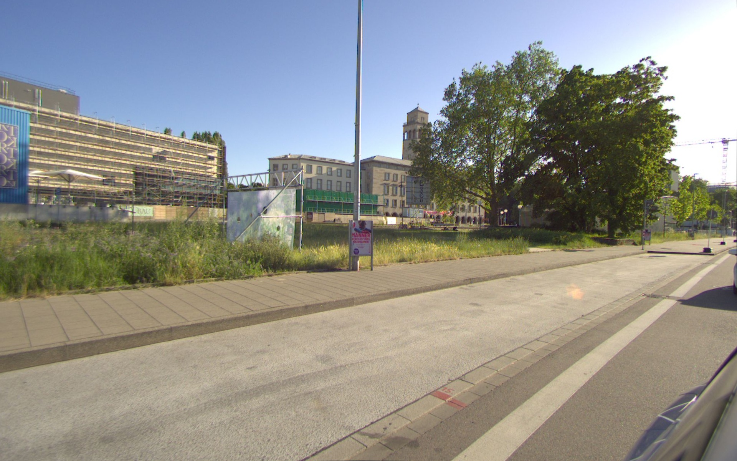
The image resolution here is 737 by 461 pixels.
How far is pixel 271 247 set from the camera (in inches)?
367

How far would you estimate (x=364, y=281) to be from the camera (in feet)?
26.5

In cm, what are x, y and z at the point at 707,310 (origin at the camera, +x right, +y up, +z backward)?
(644, -152, -713)

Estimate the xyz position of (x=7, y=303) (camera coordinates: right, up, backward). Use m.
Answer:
(-4.79, -1.00, -5.12)

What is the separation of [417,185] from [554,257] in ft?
117

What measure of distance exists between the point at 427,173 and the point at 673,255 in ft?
98.6

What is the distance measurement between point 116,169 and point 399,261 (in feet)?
284

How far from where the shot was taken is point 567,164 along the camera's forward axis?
37.0 m

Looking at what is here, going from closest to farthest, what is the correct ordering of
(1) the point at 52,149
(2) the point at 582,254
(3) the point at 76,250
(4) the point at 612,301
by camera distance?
1. (3) the point at 76,250
2. (4) the point at 612,301
3. (2) the point at 582,254
4. (1) the point at 52,149

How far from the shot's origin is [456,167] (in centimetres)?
4947

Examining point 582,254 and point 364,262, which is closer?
point 364,262

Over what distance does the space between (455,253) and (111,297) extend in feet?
35.0

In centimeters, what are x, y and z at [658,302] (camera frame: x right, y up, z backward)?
(620, -154, -800)

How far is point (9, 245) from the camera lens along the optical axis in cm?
750

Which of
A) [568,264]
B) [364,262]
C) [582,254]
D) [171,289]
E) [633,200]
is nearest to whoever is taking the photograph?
[171,289]

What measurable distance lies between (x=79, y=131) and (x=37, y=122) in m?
6.95

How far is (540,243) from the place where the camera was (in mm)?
23302

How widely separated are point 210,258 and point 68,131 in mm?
84011

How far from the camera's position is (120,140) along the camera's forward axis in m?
79.5

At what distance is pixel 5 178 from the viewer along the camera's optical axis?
1078 inches

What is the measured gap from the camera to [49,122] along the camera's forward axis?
69.1 metres

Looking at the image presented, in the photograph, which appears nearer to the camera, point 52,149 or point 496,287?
point 496,287

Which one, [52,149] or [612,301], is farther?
[52,149]
